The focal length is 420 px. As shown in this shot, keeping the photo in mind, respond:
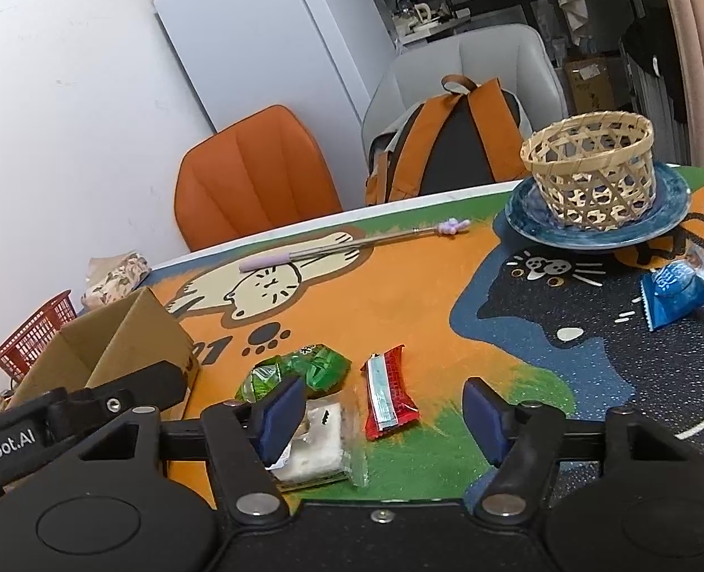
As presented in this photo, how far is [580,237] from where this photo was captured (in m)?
0.266

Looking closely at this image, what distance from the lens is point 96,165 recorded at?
0.949m

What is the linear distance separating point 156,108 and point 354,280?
1069mm

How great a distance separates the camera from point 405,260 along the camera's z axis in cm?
40.6

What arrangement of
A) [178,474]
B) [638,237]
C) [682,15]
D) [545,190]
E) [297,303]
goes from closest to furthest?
[638,237]
[178,474]
[545,190]
[297,303]
[682,15]

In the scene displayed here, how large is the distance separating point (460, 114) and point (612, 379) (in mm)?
633

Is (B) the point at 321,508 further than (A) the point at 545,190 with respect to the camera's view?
No

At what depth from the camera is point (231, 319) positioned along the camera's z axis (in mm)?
464

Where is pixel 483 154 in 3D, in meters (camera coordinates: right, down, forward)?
(0.220, -0.224, 0.661)

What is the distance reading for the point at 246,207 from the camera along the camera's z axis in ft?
3.935

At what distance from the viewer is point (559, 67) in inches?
92.34

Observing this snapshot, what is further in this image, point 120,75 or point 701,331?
point 120,75

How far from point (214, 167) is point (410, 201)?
851mm

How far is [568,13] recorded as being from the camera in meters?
1.816

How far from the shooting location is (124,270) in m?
0.738

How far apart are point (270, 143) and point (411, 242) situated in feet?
2.728

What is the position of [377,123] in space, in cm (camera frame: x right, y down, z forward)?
(5.4, -36.4, 89.2)

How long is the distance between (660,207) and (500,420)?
28.0 centimetres

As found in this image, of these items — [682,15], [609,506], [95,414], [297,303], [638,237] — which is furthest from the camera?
[682,15]

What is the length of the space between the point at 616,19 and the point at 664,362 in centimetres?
320.8

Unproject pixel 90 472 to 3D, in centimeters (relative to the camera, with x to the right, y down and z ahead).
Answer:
(-4.7, 3.3, 5.8)

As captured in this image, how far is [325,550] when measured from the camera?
1.91 inches

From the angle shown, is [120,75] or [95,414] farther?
[120,75]
